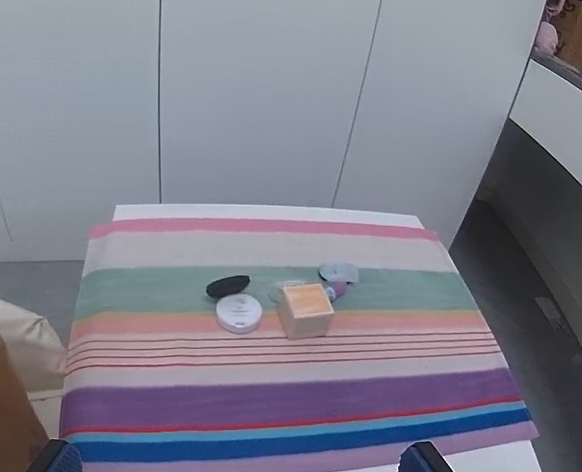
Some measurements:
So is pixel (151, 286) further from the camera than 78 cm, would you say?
No
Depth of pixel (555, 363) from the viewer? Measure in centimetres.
Pixel (555, 363) sits about 120.1 cm away.
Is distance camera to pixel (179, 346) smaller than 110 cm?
Yes
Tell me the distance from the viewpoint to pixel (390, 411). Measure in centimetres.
That's 45.0 cm.
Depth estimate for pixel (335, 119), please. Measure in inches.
40.6 in or so.
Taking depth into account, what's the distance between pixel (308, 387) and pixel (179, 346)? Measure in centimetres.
Around 15.5 cm, point to point.
